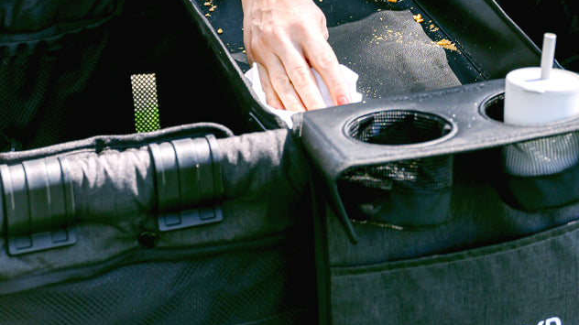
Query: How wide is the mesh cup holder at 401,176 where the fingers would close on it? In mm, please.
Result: 101 mm
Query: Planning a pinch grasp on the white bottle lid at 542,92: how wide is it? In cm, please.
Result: 7.7 cm
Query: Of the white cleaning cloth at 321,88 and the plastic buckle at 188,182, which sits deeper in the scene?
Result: the white cleaning cloth
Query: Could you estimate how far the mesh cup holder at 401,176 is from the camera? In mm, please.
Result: 1346 mm
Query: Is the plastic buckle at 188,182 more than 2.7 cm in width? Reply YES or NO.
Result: YES
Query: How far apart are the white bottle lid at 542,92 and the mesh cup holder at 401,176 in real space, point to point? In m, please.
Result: 0.154 m
